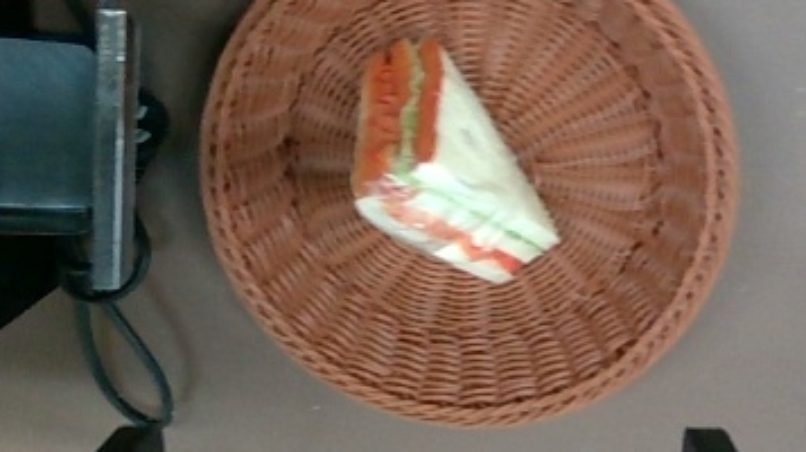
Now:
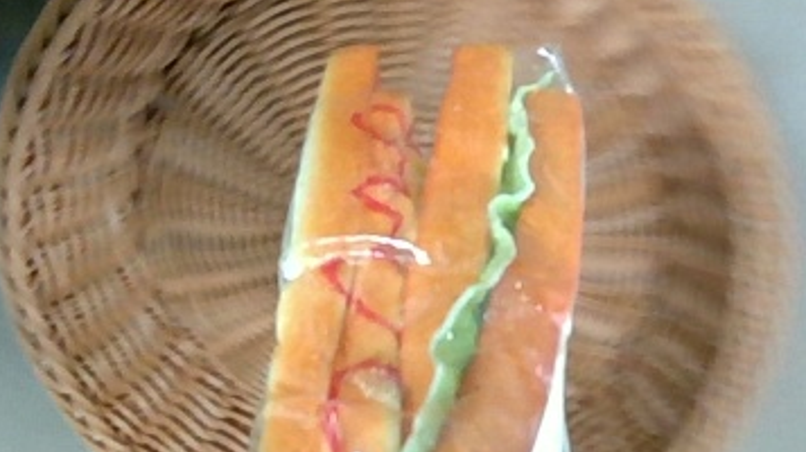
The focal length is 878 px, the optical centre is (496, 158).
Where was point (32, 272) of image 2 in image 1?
[247, 262]
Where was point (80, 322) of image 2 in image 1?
[285, 292]
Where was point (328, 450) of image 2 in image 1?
moved
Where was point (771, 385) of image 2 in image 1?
[767, 193]
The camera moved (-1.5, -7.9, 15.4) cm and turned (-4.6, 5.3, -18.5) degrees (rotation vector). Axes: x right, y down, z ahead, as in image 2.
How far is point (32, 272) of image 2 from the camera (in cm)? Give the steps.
In image 1: (247, 262)
Lens distortion: small
With the camera's turn undone = (247, 262) rotated by (4.6, -5.3, 18.5) degrees = (149, 94)
Parallax in y = 94 - 272 = -178 px
Pixels from centre = 94 - 158 = -64 px
Depth = (focal length * move down - pixels from centre * move ahead) / parallax = (878 * (-7.9) - (-64) * 15.4) / (-178) = (-6936.2 - (-985.6)) / (-178) = -5950.6 / (-178) = 33.4 cm
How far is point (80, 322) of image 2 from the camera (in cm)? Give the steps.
In image 1: (285, 292)
Lens distortion: small
With the camera's turn undone = (285, 292) rotated by (4.6, -5.3, 18.5) degrees = (178, 136)
Parallax in y = 136 - 322 = -186 px
Pixels from centre = 136 - 158 = -22 px
Depth = (focal length * move down - pixels from centre * move ahead) / parallax = (878 * (-7.9) - (-22) * 15.4) / (-186) = (-6936.2 - (-338.8)) / (-186) = -6597.4 / (-186) = 35.5 cm
